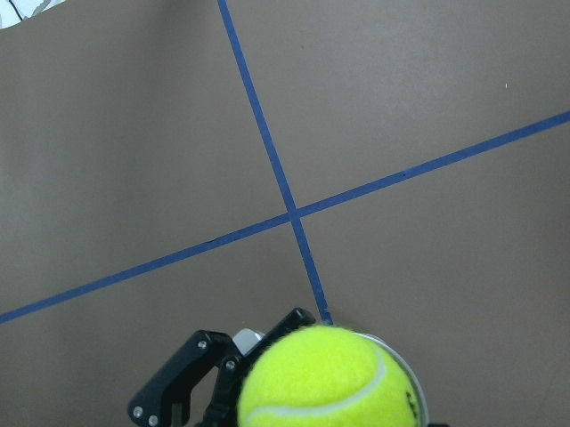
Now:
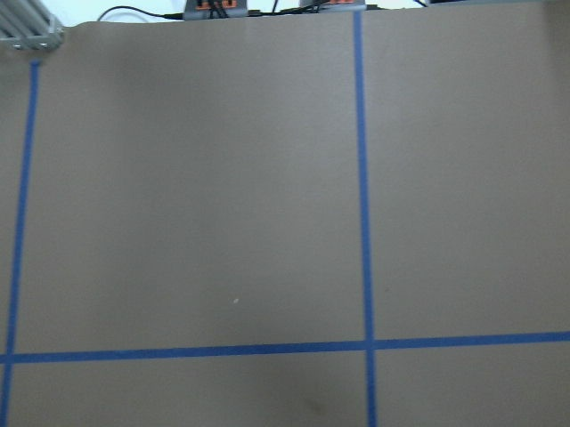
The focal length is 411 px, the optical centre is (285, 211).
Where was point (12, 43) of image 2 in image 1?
out of view
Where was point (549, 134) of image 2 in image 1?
out of view
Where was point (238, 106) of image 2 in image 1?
out of view
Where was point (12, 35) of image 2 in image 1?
out of view
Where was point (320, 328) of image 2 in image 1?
out of view
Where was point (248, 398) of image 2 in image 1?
[531, 192]
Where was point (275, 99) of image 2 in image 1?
out of view
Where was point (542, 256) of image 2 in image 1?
out of view
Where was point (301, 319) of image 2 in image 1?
[557, 99]
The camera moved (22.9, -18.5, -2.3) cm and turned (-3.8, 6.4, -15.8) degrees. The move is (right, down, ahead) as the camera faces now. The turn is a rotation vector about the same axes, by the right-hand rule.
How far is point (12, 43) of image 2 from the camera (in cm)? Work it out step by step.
Same point in image 1: out of view, so can't triangulate
Depth ≈ 51.8 cm
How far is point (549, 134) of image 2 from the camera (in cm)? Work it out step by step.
Same point in image 1: out of view, so can't triangulate
Depth ≈ 47.7 cm
